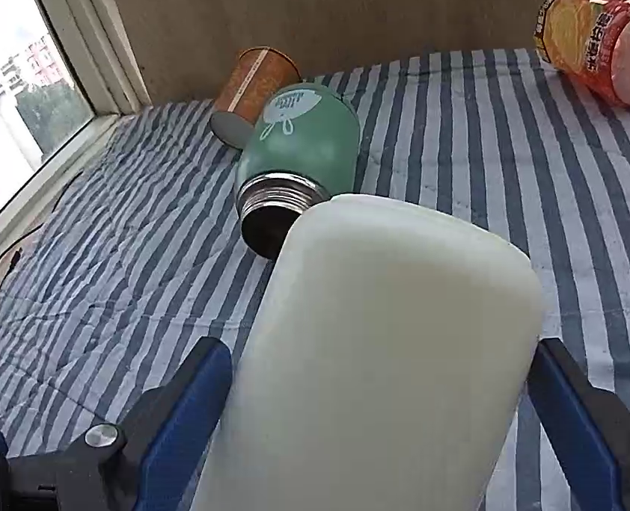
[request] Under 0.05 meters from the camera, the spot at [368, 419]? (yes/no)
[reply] no
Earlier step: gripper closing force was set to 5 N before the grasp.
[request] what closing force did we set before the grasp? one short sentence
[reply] The closing force was set to 5 N.
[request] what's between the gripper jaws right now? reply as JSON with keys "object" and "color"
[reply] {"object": "smooth rounded block-like item", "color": "off-white"}
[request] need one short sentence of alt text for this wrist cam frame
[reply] A gripper holds a pale rounded object over a striped cloth, with a green bottle and an orange canister lying behind it.
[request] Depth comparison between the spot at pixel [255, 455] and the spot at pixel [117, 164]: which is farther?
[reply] That would be the spot at pixel [117, 164].
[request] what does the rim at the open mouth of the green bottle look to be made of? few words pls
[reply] Shiny metal, probably stainless steel
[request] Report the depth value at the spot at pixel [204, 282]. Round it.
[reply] The spot at pixel [204, 282] sits about 0.30 meters away.
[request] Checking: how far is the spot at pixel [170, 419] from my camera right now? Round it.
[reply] About 0.08 meters.
